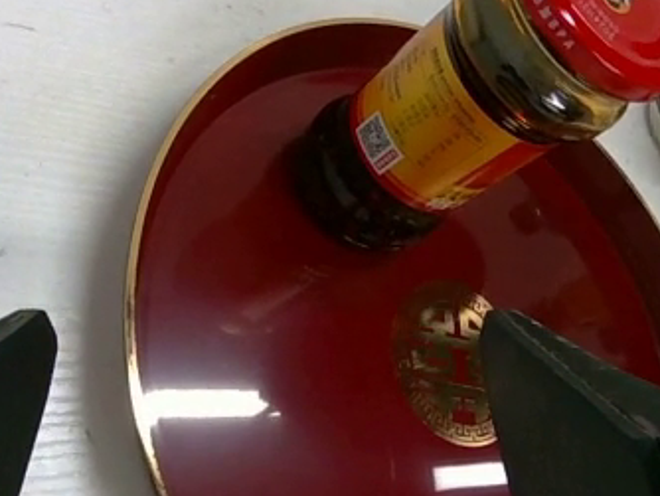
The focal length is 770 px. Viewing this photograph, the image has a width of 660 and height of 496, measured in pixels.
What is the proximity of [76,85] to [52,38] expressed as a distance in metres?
0.020

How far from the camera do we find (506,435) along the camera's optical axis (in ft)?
0.442

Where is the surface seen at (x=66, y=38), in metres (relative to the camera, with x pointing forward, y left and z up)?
(0.279, 0.098, 0.078)

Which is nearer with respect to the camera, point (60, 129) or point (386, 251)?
point (60, 129)

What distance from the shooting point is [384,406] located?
29.4cm

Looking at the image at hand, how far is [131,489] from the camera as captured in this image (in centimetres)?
23.3

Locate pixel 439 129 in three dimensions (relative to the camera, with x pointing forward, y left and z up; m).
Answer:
(0.248, -0.035, 0.038)

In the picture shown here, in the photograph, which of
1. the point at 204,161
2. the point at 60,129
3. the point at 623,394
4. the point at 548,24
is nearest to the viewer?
the point at 623,394

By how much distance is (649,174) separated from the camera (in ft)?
1.541

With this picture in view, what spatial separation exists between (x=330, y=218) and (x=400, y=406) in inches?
3.02

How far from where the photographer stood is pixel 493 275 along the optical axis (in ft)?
1.161

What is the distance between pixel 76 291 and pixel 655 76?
7.31 inches

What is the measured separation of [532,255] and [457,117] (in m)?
0.151

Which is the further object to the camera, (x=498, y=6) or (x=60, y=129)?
(x=60, y=129)

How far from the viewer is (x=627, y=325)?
1.298ft

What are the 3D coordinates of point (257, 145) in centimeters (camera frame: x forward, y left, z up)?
(30.6, 2.9, 4.1)

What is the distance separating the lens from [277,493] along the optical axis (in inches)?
10.10

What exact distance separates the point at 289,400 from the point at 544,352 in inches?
6.53

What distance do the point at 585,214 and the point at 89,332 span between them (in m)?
0.272

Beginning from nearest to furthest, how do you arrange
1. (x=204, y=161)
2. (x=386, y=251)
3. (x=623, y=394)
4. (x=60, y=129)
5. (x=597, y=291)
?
(x=623, y=394) → (x=60, y=129) → (x=204, y=161) → (x=386, y=251) → (x=597, y=291)

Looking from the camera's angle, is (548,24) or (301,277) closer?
(548,24)

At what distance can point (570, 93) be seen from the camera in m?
0.219

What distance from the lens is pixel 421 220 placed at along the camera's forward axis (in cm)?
29.0
